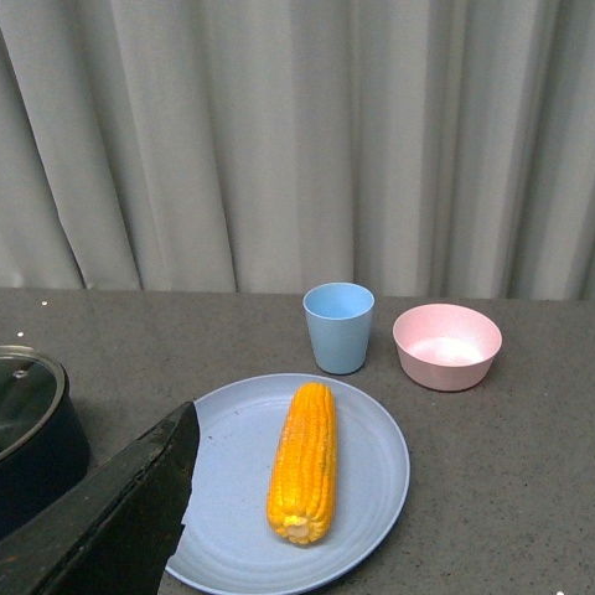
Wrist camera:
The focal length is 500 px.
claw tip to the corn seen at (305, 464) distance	12 inches.
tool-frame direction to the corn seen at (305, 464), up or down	Down.
